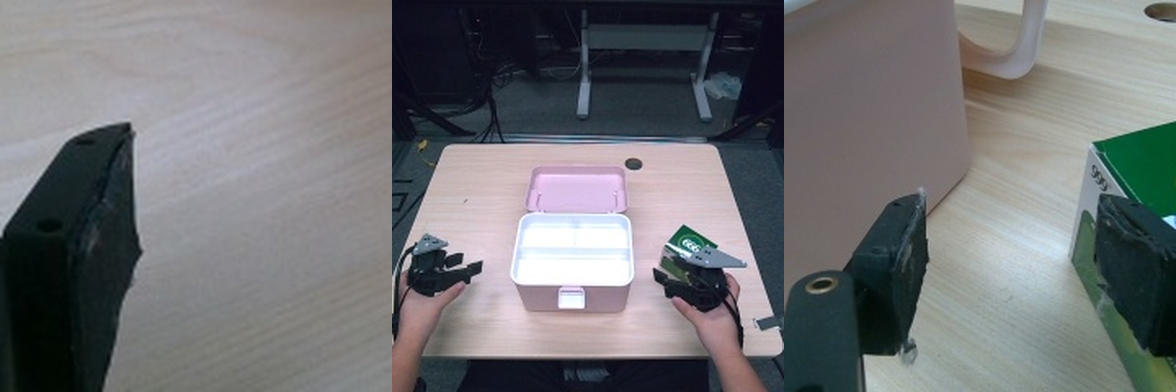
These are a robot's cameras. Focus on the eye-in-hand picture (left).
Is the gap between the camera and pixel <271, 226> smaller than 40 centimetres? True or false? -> true
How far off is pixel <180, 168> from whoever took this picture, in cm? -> 17.1 centimetres
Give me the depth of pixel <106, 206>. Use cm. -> 8.5 centimetres
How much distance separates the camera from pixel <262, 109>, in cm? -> 18.2 centimetres
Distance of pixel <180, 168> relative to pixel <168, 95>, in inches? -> 1.0 inches
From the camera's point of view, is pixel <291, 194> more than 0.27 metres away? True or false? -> false
